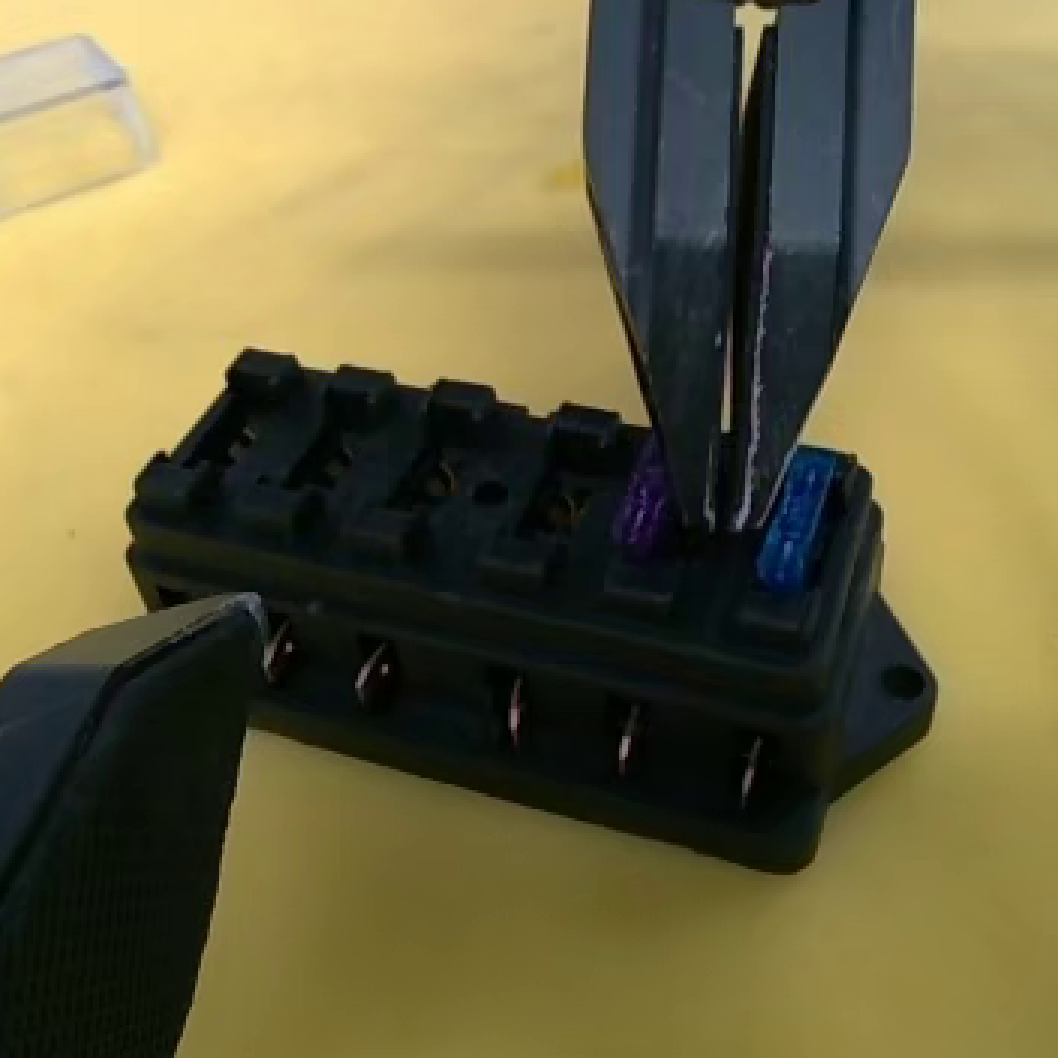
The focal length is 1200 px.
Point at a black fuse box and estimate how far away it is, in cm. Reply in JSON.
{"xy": [467, 635], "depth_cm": 13.9}
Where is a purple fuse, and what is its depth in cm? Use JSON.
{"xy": [647, 521], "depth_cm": 13.6}
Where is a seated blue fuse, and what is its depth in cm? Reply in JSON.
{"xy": [791, 536], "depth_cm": 13.2}
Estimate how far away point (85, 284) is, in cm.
24.9
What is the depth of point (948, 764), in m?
0.15
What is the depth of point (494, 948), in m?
0.14
